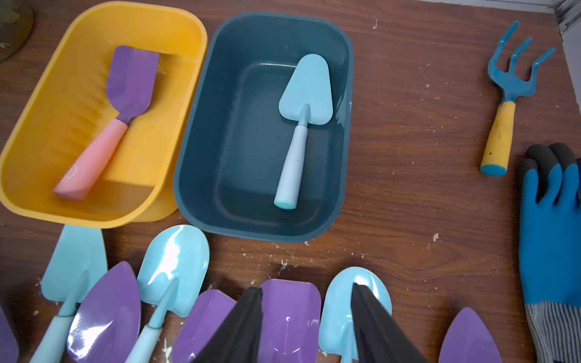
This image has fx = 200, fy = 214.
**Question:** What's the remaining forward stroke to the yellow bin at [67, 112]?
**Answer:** Around 7.6 inches to go.

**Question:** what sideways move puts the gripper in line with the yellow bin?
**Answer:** Should be 11.3 inches left.

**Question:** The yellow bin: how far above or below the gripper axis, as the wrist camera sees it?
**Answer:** Around 1.9 inches up, I think.

